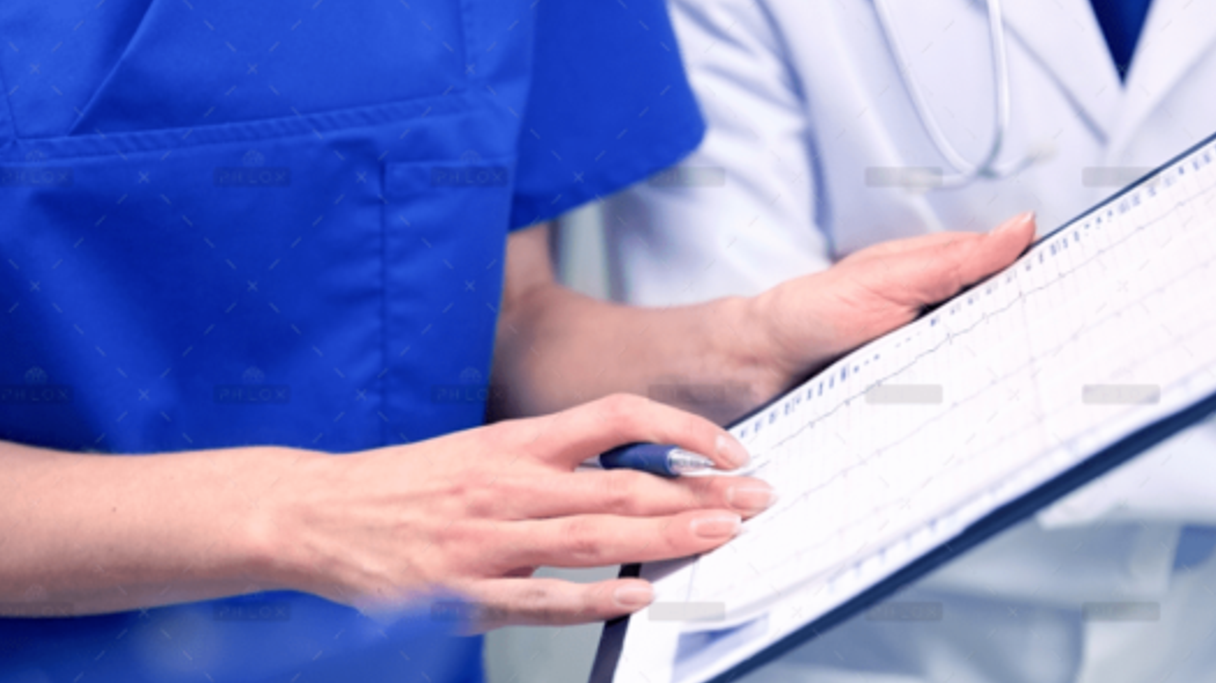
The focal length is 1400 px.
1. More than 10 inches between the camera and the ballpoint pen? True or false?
True
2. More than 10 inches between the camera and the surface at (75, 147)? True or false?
True
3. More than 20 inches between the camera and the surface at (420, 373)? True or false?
True
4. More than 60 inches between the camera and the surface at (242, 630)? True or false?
False
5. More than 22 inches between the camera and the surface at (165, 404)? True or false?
True
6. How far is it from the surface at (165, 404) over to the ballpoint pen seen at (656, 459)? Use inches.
Approximately 10.2 inches.
